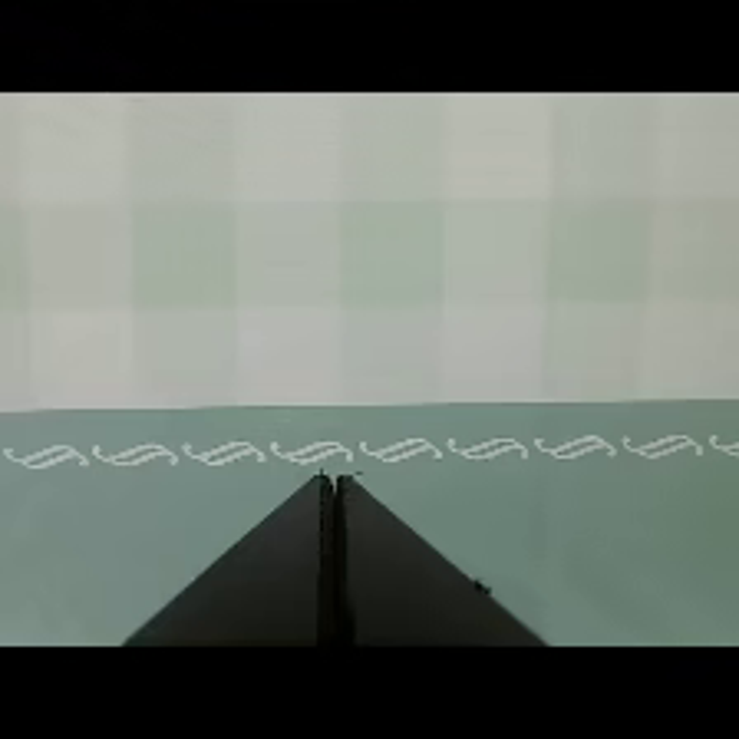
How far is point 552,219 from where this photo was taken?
0.999 ft

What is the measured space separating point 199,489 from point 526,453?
0.435 ft

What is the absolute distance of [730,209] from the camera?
1.000 feet

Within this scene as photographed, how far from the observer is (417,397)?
315 millimetres

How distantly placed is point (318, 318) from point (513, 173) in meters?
0.093

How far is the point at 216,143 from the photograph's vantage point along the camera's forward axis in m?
0.299

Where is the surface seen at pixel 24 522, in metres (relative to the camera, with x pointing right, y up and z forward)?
(-0.129, -0.057, 0.321)

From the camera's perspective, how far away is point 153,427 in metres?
0.316

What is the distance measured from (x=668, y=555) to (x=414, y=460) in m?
0.113

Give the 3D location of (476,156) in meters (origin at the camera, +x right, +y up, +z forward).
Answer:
(0.050, 0.086, 0.300)

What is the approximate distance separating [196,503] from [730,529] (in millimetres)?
219

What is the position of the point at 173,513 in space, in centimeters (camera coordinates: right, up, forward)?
(-6.9, -5.3, 32.2)

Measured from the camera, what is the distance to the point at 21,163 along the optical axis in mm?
299

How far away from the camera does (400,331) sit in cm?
31.1

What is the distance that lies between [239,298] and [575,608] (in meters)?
0.188

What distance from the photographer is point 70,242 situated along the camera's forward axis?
0.304m

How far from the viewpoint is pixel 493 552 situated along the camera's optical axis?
1.068 feet

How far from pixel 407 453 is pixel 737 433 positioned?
0.133 meters
